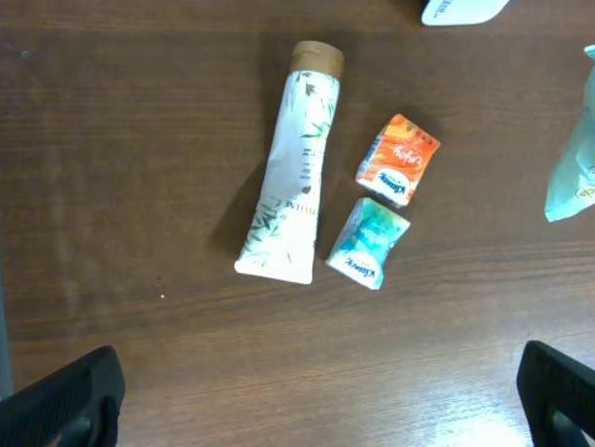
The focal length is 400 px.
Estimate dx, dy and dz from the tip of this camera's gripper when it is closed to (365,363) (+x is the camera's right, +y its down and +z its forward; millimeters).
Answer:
(61, 103, 296)

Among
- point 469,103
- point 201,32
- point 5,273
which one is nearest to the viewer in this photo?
point 5,273

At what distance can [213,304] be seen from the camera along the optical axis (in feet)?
1.22

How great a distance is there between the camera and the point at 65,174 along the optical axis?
36.0 cm

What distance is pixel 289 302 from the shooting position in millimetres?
383

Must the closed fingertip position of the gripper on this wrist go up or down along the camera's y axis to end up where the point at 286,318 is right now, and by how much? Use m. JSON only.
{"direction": "down", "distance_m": 0.055}

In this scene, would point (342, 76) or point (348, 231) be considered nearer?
point (348, 231)

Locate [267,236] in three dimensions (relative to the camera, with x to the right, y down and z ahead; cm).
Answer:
(-2.5, 1.1, 34.8)

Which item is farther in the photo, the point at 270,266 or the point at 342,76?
the point at 342,76

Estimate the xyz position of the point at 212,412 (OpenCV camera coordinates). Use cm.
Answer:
(-7.6, 17.1, 36.7)

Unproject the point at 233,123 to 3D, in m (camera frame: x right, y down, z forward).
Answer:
(-0.059, -0.094, 0.384)

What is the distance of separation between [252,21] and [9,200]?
26.8 cm

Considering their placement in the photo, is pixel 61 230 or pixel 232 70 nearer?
pixel 61 230

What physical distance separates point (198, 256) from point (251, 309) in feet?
0.22

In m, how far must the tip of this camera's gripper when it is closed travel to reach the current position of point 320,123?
0.28

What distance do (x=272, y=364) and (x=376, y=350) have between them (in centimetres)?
10.3

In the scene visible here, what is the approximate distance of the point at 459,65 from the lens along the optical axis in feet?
1.39

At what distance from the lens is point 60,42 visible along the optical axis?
0.36 meters

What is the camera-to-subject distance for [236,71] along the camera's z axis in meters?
0.39

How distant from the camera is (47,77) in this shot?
1.187ft

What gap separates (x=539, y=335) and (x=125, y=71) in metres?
0.50

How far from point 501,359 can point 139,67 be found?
18.18 inches

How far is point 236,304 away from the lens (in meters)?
0.38

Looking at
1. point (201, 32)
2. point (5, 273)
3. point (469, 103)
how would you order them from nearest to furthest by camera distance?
1. point (5, 273)
2. point (201, 32)
3. point (469, 103)

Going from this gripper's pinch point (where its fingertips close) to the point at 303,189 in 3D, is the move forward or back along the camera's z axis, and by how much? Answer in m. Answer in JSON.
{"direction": "forward", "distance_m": 0.252}

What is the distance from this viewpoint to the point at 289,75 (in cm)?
36.1

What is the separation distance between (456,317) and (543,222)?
14.8 cm
